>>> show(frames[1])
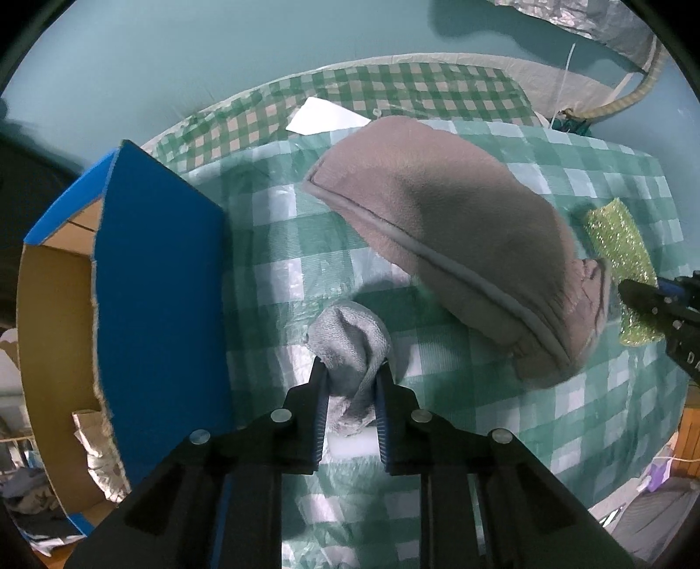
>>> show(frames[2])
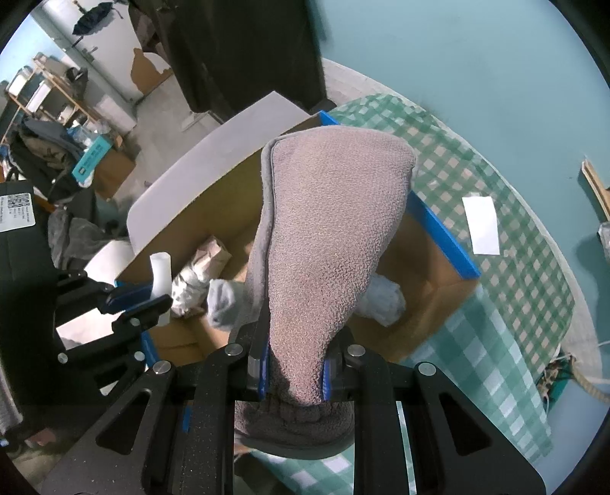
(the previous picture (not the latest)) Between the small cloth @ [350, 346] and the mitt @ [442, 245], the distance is 7.4 cm.
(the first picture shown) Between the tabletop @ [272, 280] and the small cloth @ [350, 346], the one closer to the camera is the small cloth.
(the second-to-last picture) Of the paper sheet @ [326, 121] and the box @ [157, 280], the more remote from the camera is the paper sheet.
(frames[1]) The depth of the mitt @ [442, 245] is 13.5 cm.
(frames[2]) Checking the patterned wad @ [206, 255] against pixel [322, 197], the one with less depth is pixel [322, 197].
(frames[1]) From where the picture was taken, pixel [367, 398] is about 10.5 cm away.
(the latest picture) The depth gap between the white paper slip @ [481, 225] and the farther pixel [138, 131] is 104.4 cm.
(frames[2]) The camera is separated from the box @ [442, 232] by 16.4 cm.
